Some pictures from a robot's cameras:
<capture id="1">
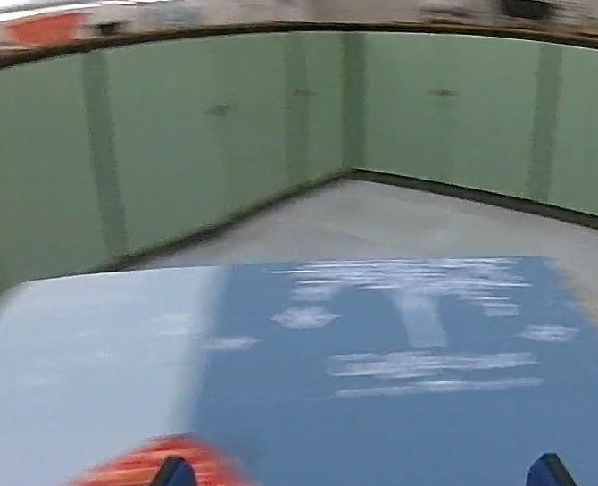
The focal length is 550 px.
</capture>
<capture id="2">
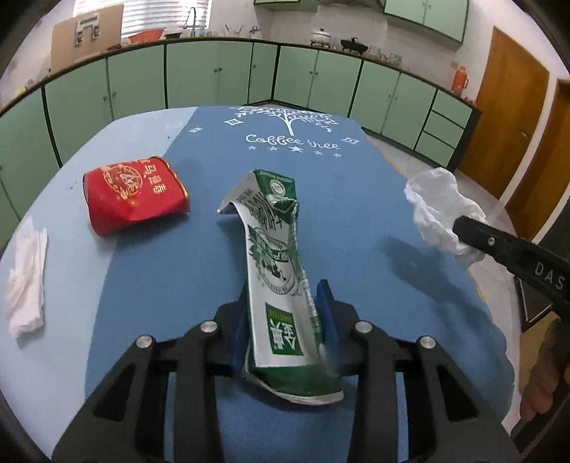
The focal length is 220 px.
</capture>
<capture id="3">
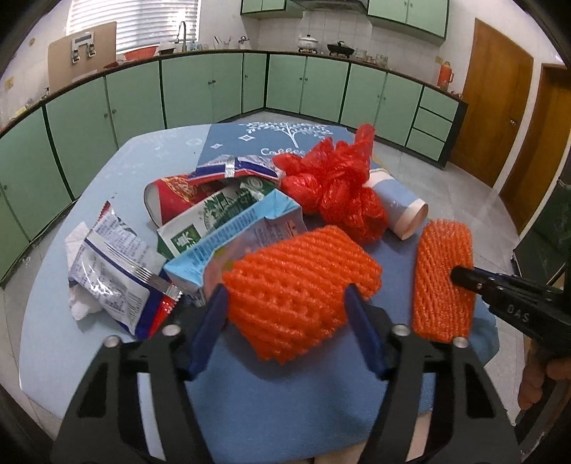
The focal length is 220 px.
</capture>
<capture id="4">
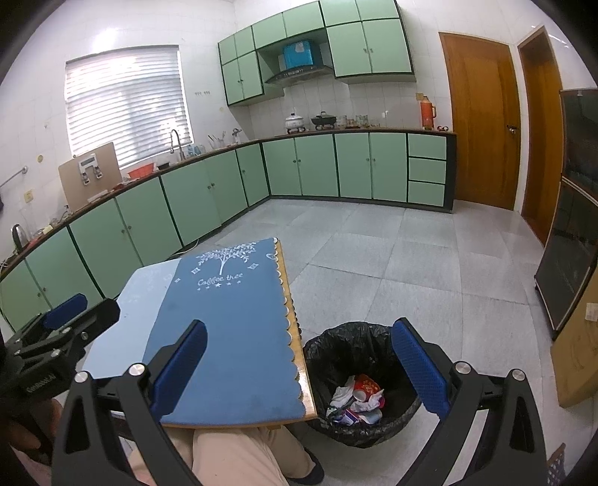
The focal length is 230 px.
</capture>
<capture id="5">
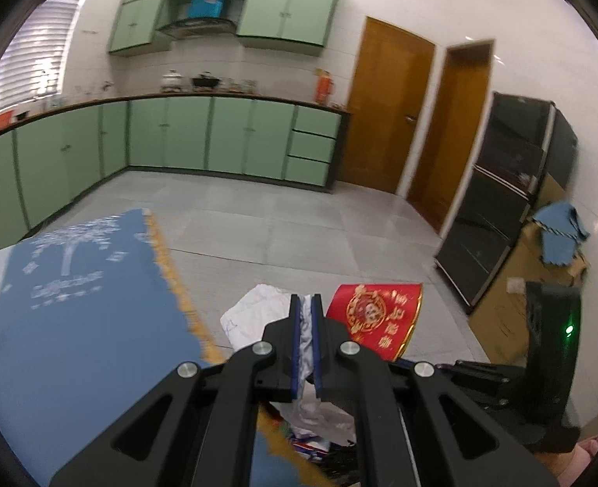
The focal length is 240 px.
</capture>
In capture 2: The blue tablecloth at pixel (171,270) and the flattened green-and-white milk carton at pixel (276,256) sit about 0.07 m from each other.
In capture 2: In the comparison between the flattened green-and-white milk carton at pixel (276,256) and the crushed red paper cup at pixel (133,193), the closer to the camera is the flattened green-and-white milk carton.
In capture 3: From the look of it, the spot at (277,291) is 0.11 m from the camera.
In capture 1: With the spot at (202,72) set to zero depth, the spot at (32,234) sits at -0.38 m.
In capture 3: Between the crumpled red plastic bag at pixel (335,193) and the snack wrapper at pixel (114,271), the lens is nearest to the snack wrapper.
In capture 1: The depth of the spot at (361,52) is 2.51 m.
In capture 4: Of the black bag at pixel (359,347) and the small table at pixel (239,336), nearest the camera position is the small table.
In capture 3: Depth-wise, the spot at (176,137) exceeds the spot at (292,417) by 0.28 m.
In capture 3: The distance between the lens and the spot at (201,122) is 1.64 m.
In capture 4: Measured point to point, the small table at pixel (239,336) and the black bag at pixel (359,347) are 0.35 m apart.
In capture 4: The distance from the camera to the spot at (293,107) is 2.58 m.
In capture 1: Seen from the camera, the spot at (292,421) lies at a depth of 0.31 m.
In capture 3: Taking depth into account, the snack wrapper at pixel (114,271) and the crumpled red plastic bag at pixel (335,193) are 0.19 m apart.
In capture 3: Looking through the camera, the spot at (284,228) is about 0.17 m away.
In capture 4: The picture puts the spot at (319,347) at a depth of 0.60 m.
